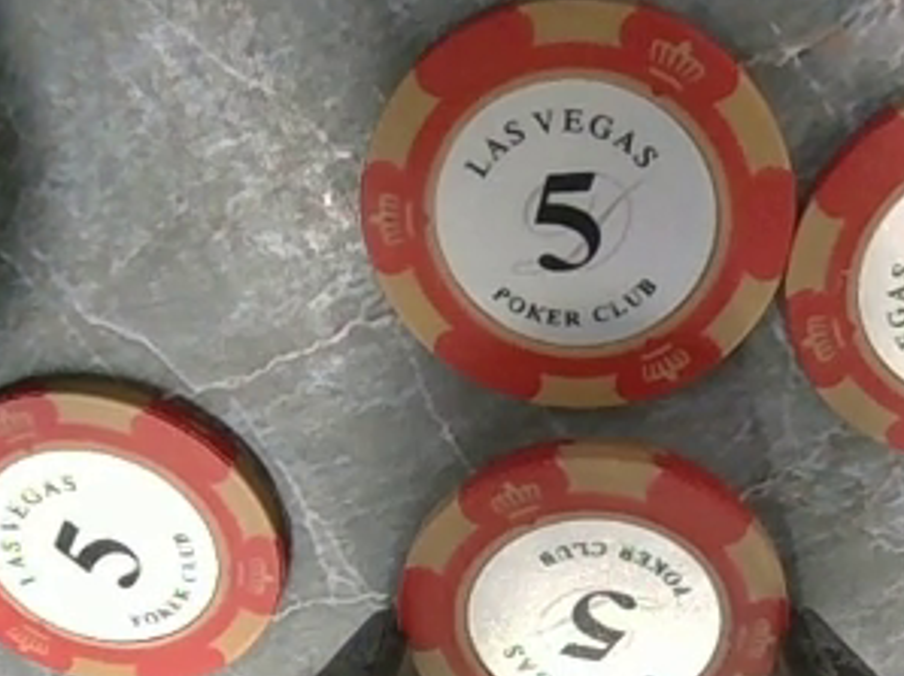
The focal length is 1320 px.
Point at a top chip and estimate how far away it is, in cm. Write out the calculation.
Pixel: (580, 195)
Endpoints: (362, 201), (793, 201)
Size in the image = 793 − 362 = 431 px
Actual size ≈ 3.9 cm
Distance = focal length × actual size / size in the image = 1320 × 3.9 / 431 = 11.9 cm
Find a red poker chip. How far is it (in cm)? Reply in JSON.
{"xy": [98, 522], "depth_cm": 14.1}
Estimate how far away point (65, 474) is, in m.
0.14
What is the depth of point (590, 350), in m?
0.13
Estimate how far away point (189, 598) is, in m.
0.15
